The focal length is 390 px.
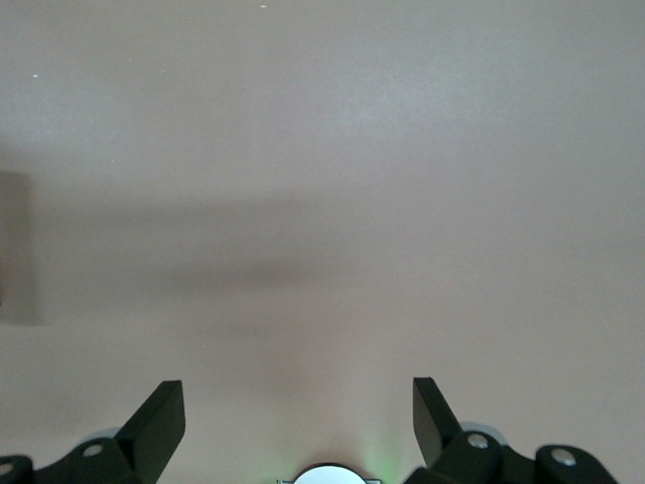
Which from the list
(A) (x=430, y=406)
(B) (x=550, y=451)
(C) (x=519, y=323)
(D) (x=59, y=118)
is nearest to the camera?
(B) (x=550, y=451)

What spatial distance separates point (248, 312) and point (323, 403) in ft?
0.68

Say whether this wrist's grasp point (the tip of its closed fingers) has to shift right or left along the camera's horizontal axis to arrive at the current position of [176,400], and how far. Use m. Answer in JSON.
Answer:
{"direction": "left", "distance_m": 0.044}

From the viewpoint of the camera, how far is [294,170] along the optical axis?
1.869 feet

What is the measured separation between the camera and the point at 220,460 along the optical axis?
0.70 m

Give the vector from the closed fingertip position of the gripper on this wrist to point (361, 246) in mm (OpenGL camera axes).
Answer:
(66, 55, -431)

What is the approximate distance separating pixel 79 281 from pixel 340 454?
53.3 centimetres

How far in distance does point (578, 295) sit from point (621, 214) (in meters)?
0.14

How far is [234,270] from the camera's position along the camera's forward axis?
0.61 metres

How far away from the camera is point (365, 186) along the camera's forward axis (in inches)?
22.51

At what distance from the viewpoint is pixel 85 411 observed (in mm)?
688

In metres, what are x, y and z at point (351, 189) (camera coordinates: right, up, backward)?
(0.038, 0.080, -0.574)

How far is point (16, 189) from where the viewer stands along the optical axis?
588mm

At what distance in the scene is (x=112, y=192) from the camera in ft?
1.92

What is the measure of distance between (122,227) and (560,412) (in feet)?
2.57

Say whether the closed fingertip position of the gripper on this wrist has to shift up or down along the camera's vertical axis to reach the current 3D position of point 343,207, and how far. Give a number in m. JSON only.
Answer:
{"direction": "up", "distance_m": 0.114}

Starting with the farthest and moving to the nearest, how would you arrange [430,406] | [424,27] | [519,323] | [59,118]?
1. [519,323]
2. [59,118]
3. [424,27]
4. [430,406]

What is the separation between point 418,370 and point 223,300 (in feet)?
1.12

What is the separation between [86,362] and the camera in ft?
2.17

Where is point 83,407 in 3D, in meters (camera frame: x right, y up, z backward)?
(-0.430, -0.292, -0.686)

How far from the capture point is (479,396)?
654 mm

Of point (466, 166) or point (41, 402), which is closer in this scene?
point (466, 166)

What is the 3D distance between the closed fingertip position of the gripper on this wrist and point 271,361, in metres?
0.51

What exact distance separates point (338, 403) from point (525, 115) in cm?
53.7

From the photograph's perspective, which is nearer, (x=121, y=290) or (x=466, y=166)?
(x=466, y=166)

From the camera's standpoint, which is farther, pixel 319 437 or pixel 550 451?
pixel 319 437

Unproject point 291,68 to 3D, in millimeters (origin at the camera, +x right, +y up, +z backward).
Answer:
(-46, 241, -534)
